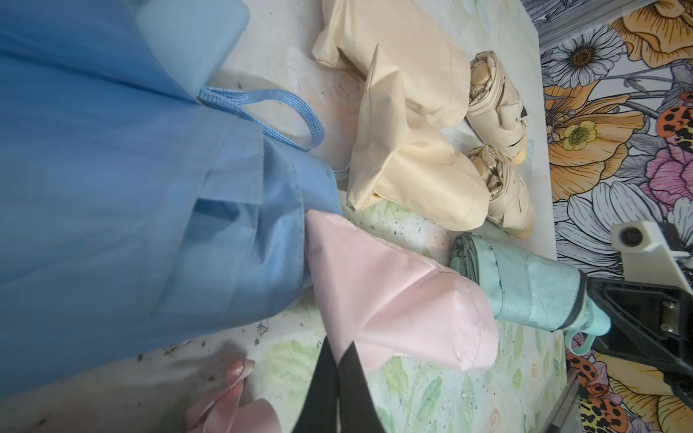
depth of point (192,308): 69 mm
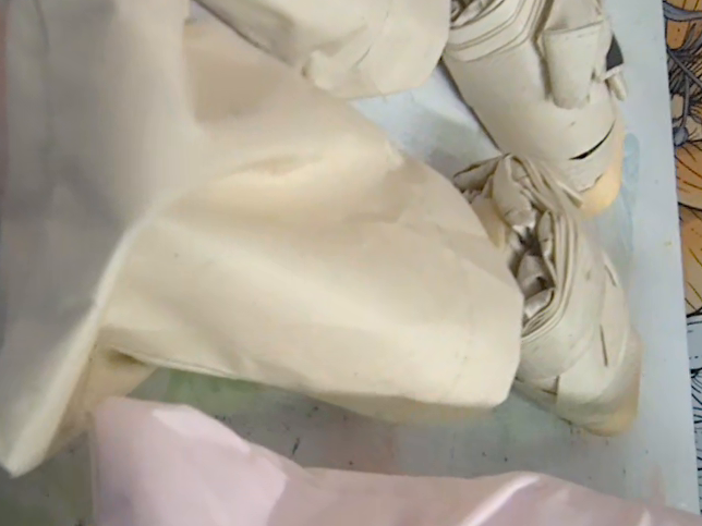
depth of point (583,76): 275 mm
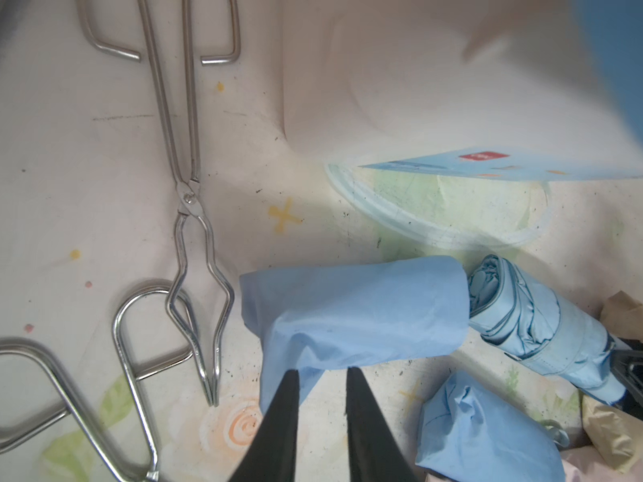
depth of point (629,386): 234 mm
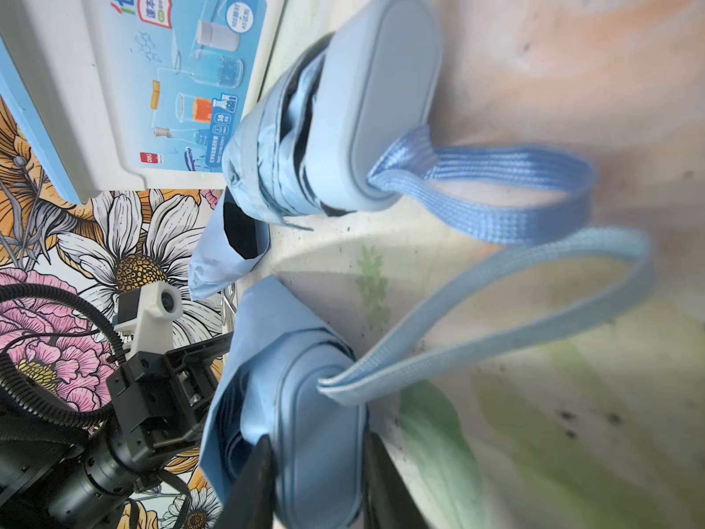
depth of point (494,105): 83 mm
